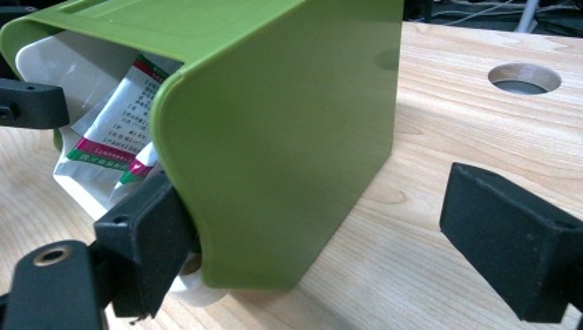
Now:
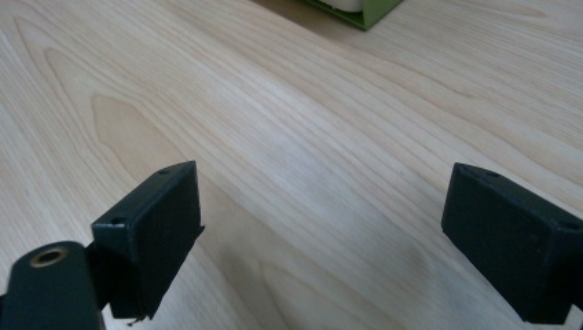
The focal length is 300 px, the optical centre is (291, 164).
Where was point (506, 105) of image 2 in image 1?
out of view
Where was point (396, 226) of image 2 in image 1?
out of view
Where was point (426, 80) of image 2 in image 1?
out of view
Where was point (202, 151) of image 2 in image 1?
out of view
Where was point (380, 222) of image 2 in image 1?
out of view
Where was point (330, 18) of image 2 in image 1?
hidden
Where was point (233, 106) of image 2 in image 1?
out of view
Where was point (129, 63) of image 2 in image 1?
out of view
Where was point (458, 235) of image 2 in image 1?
on the gripper
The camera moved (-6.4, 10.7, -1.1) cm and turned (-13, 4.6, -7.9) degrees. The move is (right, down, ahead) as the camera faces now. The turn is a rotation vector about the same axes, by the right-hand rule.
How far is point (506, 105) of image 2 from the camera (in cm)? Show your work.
In image 1: out of view, so can't triangulate
Estimated depth ~ 14.6 cm
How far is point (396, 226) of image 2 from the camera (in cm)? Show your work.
In image 1: out of view, so can't triangulate
Estimated depth ~ 11.5 cm
